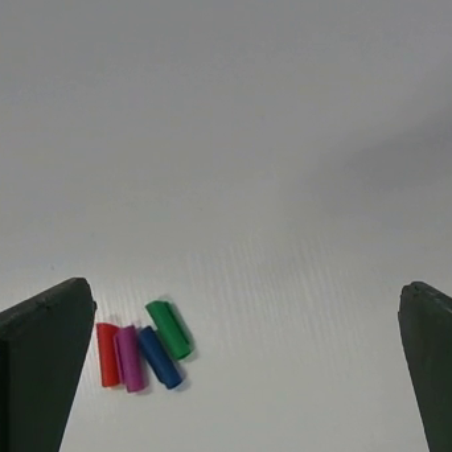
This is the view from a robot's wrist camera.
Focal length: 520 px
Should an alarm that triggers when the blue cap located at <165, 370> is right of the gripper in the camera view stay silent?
yes
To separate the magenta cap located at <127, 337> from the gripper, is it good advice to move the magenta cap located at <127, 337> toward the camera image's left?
yes
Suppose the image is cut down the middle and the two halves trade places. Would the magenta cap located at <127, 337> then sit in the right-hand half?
yes
